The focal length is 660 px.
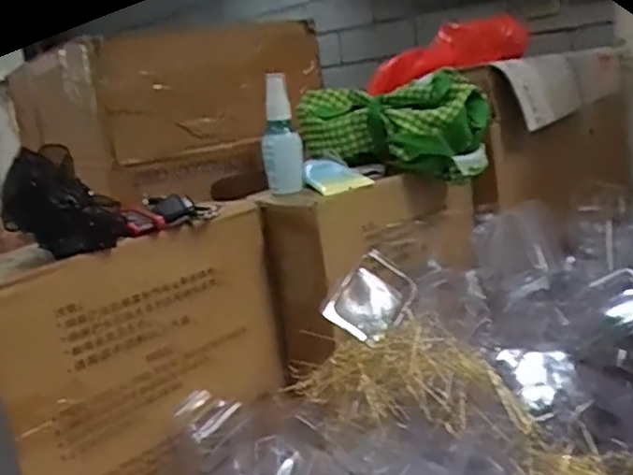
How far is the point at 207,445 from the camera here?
0.61 metres

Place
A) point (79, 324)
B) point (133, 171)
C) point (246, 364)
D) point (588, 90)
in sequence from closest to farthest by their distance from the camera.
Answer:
point (79, 324)
point (246, 364)
point (133, 171)
point (588, 90)

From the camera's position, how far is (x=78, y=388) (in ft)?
1.76

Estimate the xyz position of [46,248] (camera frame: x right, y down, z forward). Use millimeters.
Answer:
(-229, 9, 562)

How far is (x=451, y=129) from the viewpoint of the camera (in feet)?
2.27

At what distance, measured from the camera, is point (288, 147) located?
684 millimetres

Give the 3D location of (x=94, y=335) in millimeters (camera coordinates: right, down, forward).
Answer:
(-185, 82, 553)

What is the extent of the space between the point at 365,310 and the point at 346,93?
0.30 metres

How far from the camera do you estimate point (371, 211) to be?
0.69 metres

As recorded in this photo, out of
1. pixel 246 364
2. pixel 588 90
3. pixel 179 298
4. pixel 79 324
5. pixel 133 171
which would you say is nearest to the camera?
pixel 79 324

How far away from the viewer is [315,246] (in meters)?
0.64

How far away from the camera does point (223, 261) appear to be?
0.63 metres

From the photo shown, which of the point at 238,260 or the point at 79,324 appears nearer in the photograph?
the point at 79,324

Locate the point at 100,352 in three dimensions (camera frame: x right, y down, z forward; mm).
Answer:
(-182, 96, 557)

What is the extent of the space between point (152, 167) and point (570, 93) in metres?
0.55

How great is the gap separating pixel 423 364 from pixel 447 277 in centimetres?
15.0

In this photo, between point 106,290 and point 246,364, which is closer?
point 106,290

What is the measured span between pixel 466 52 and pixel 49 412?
2.145 feet

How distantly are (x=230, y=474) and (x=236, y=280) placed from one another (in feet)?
0.59

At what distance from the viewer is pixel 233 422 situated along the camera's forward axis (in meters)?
0.62

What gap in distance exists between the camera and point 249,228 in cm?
64.8

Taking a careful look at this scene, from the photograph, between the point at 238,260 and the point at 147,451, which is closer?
the point at 147,451

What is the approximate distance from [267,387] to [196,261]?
16.5 cm
